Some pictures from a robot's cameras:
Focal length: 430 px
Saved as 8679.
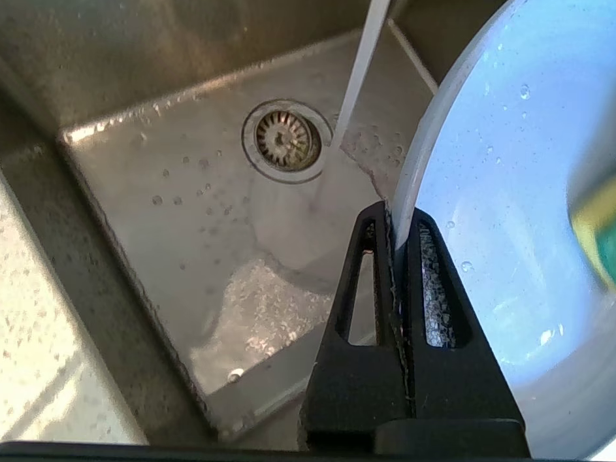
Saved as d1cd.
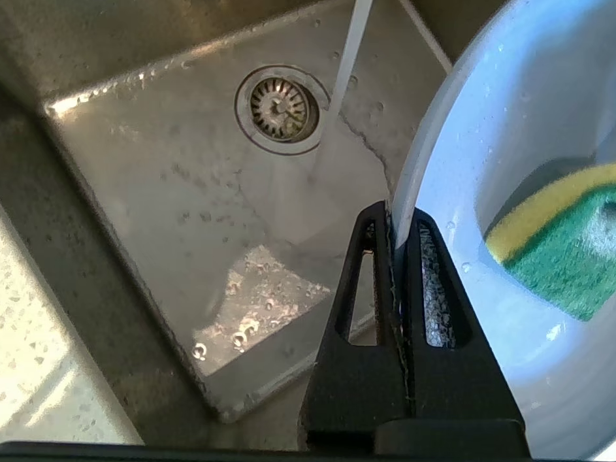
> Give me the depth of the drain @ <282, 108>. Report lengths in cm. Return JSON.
{"estimate_cm": 52.5}
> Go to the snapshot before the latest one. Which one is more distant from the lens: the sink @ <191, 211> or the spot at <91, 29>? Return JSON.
{"estimate": "sink @ <191, 211>"}
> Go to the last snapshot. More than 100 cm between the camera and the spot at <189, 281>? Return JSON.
{"estimate": false}
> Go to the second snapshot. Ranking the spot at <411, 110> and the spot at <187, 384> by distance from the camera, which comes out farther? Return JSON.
{"estimate": "spot at <411, 110>"}
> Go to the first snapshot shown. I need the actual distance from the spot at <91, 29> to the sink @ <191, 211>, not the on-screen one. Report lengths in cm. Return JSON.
{"estimate_cm": 19.9}
